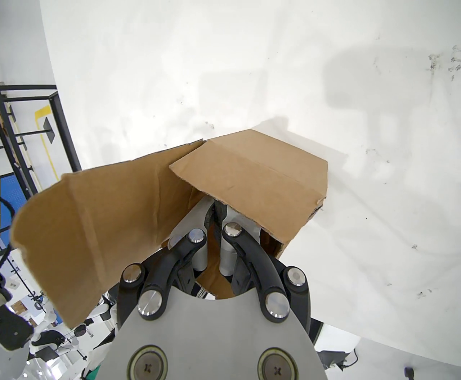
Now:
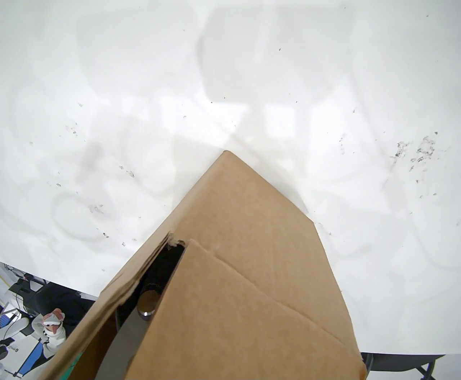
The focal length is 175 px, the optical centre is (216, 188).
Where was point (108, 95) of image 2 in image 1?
[212, 69]
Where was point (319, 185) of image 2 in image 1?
[364, 107]
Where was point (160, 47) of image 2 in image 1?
[243, 32]
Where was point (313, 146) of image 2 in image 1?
[351, 72]
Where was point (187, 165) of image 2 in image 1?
[257, 108]
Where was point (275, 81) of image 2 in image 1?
[314, 32]
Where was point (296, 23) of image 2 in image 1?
out of view
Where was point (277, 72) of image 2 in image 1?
[314, 26]
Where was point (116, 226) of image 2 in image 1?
hidden
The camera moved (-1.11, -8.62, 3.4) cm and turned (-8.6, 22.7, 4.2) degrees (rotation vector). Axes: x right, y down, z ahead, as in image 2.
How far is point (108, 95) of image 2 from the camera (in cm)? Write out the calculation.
In image 1: (212, 69)
Lens distortion: too large to triangulate
Depth ≈ 10.0 cm
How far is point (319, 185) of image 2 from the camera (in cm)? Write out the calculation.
In image 1: (364, 107)
Lens distortion: too large to triangulate
Depth ≈ 10.7 cm
